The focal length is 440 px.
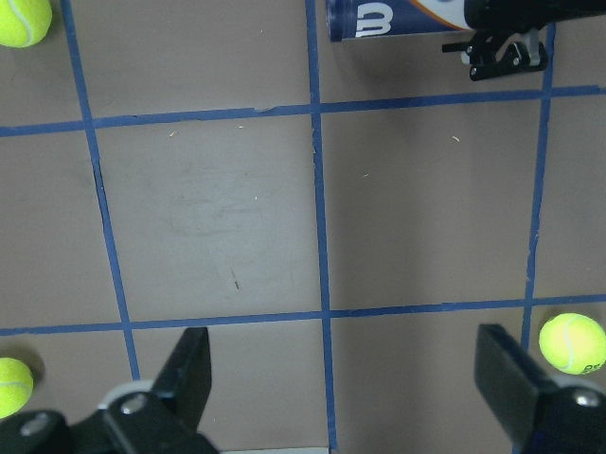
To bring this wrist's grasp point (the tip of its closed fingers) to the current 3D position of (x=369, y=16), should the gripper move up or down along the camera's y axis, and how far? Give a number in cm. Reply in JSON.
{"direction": "up", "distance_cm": 21.1}

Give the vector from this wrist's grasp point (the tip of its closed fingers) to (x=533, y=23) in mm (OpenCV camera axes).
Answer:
(142, -178, 144)

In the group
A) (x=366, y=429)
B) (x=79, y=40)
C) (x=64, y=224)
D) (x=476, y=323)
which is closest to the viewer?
(x=79, y=40)

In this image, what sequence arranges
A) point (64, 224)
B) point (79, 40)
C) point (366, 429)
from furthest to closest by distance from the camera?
1. point (366, 429)
2. point (64, 224)
3. point (79, 40)

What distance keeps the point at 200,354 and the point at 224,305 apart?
15.89 inches

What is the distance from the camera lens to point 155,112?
18.16 inches

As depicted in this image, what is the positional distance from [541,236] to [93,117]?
0.506 meters

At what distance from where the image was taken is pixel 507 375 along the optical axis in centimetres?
12.1

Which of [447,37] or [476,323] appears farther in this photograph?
[476,323]

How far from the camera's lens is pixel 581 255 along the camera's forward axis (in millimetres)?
507

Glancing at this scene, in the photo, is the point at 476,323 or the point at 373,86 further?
the point at 476,323

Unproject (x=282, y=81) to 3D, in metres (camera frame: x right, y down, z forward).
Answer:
(-0.029, -0.147, 0.453)

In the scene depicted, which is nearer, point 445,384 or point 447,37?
point 447,37

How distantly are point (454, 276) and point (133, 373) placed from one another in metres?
0.408

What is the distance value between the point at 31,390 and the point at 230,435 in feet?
0.812

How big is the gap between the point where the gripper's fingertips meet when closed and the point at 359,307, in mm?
373

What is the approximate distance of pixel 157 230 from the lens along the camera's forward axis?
498 mm

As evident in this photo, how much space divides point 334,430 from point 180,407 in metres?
0.516

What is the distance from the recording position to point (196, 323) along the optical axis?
0.531 m

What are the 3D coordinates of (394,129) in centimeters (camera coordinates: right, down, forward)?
(8.8, -10.2, 46.7)

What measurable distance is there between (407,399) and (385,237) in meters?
0.219

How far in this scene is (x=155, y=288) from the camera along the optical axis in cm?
51.8

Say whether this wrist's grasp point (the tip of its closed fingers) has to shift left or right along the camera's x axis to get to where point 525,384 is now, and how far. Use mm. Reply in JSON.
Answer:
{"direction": "right", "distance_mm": 42}

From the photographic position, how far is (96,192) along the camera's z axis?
486 millimetres

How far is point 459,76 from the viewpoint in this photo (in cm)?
45.2

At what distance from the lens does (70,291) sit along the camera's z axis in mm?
519

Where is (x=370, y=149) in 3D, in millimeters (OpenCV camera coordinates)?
(64, -81, 473)
